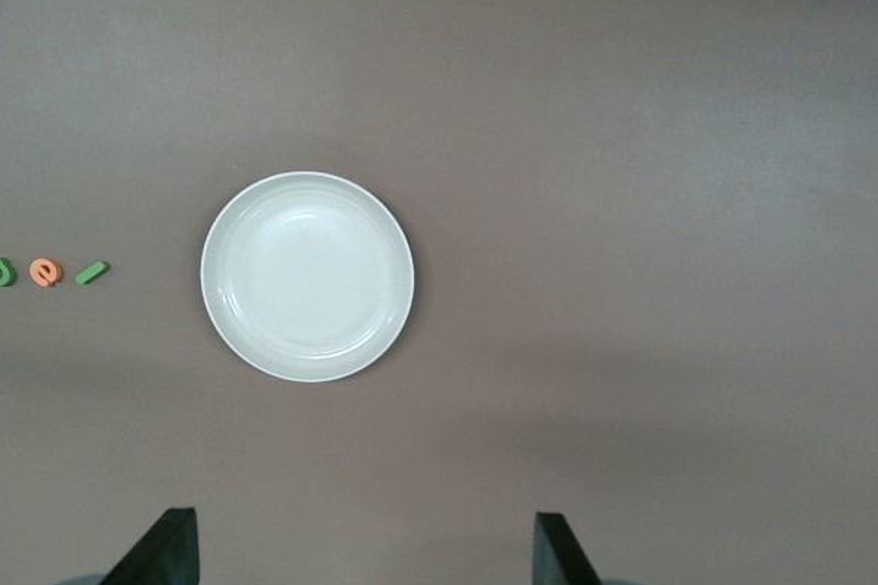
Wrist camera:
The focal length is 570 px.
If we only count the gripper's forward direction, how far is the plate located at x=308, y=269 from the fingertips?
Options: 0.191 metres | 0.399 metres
0.399 metres

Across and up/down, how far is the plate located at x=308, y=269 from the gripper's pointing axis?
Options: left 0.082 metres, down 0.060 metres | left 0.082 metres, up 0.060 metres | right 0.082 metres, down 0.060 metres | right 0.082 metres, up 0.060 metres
left 0.082 metres, up 0.060 metres

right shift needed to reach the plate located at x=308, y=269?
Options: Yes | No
No

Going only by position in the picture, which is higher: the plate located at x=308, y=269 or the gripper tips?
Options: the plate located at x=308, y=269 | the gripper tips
the plate located at x=308, y=269

